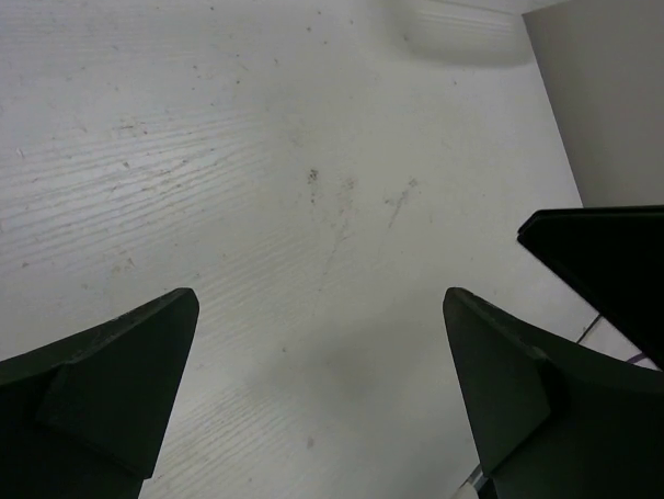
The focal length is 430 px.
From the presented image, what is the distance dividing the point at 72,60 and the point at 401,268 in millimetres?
245

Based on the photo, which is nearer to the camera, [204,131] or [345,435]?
[204,131]

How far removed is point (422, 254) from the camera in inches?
13.64

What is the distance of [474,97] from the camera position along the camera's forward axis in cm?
42.1

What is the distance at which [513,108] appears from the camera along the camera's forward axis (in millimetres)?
462

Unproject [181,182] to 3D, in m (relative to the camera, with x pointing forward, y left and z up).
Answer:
(0.238, 0.084, 0.037)

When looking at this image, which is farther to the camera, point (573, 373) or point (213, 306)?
point (213, 306)

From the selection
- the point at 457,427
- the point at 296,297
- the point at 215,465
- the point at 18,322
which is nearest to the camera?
the point at 18,322

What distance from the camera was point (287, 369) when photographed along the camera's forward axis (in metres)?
0.26

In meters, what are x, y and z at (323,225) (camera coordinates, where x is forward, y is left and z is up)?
(0.292, 0.006, 0.016)

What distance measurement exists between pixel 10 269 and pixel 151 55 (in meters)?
0.13

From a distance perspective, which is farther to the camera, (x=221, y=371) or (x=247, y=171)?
(x=247, y=171)

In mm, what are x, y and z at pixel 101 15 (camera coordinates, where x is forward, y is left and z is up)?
(224, 122, 124)

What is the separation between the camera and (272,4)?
29.0 centimetres

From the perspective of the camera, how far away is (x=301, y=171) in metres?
0.29

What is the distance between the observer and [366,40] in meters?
0.34

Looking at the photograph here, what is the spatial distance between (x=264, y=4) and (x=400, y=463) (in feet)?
1.09

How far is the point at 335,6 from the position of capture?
0.33 m

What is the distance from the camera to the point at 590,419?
0.214 feet

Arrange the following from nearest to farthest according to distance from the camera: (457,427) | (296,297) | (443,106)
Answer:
(296,297)
(457,427)
(443,106)

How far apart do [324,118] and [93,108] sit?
148 mm

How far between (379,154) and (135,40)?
18.1cm

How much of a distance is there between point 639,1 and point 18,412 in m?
0.62
